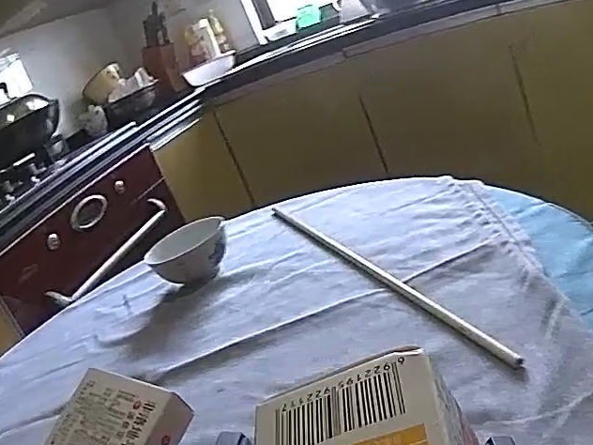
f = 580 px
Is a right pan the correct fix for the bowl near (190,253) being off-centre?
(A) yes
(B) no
B
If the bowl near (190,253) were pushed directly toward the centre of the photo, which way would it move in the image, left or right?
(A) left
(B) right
B
